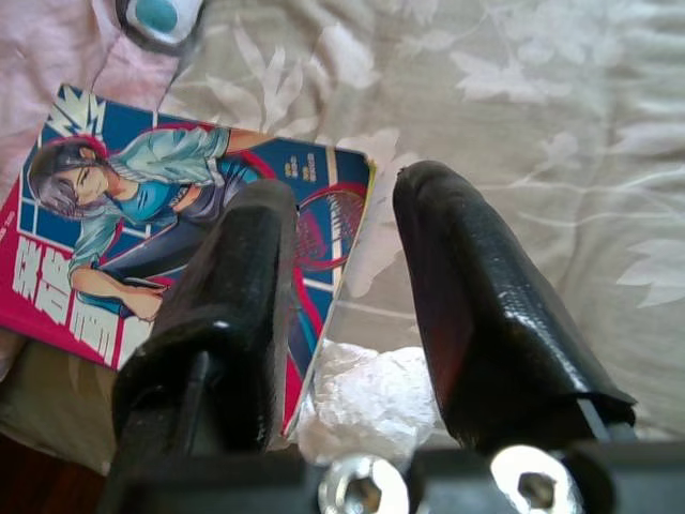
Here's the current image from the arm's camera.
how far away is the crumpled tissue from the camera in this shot About 20.6 cm from the camera.
